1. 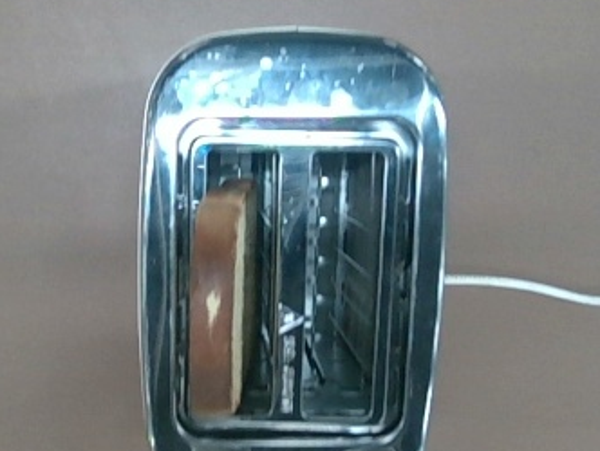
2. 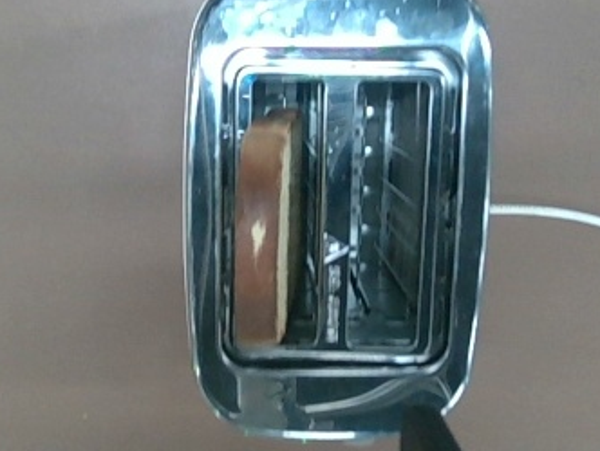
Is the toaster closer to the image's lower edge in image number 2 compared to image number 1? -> no
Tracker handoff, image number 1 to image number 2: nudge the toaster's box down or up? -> up
